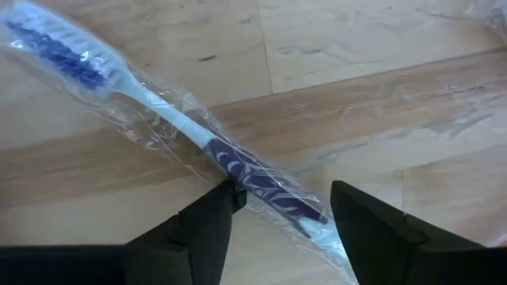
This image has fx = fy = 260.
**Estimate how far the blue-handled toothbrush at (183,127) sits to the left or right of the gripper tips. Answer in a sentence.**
The left/right displacement of the blue-handled toothbrush at (183,127) relative to the tool tip is 3.3 centimetres left.

